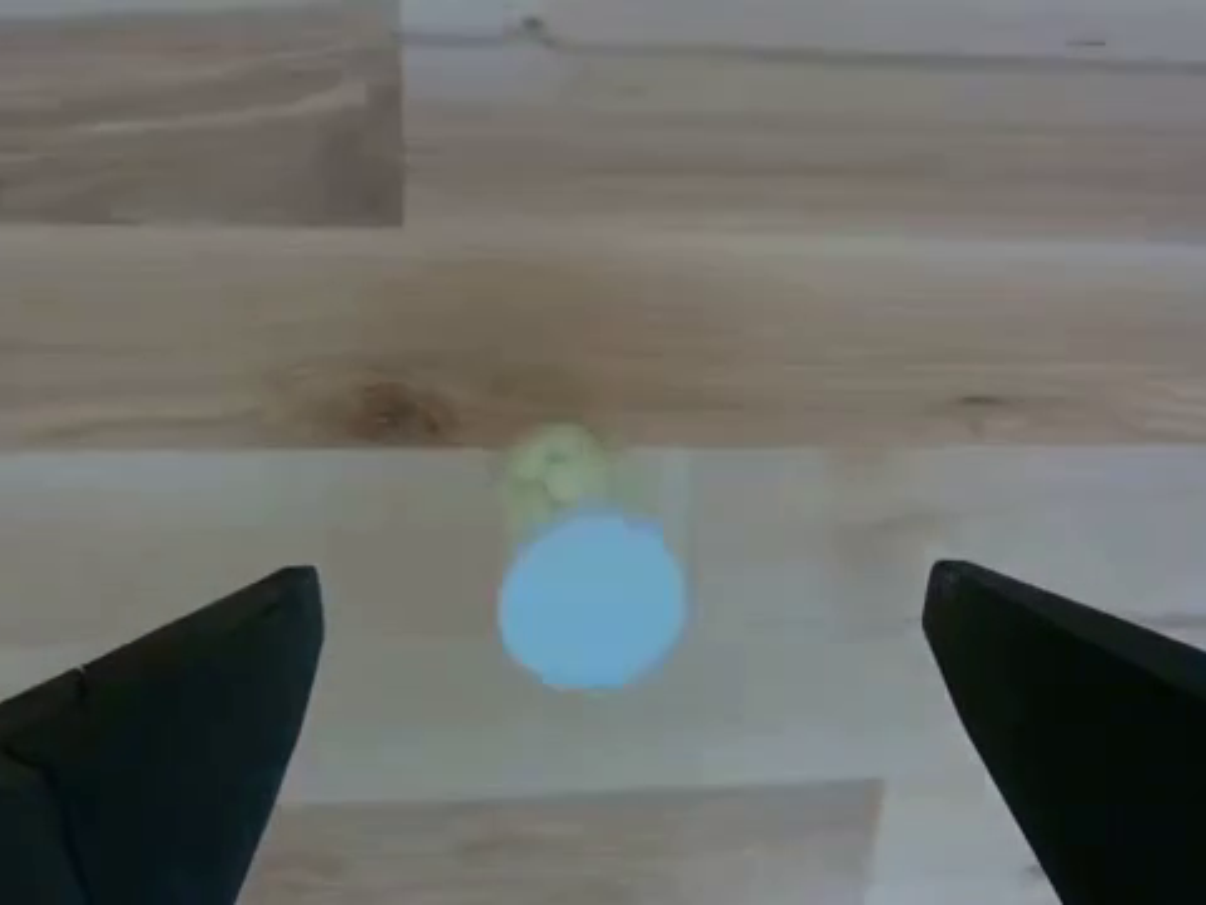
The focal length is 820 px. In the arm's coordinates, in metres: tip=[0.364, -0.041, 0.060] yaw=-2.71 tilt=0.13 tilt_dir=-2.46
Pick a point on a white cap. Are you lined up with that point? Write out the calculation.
White cap: pixel (594, 599)
Going straight down, the gripper lands at: (621, 592)
Offset right in the image ≈ -0.004 m
Offset up in the image ≈ -0.001 m
Image right, in the arm's axes = (cos(yaw), sin(yaw)) = (cos(-2.71), sin(-2.71)) = (-0.908, -0.418)
Image up, in the arm's axes = (-sin(yaw), cos(yaw)) = (0.418, -0.908)
Move = offset right × image right + offset up × image up = -0.004 × (-0.908, -0.418) + (-0.001) × (0.418, -0.908) = (0.003, 0.003) m
Target = tip + move = (0.364, -0.041) + (0.003, 0.003) = (0.367, -0.038) m
Length of the move = √(0.003² + 0.003²) = 0.004 m
Lined up (within 0.02 m)? 0.004 < 0.02, so yes
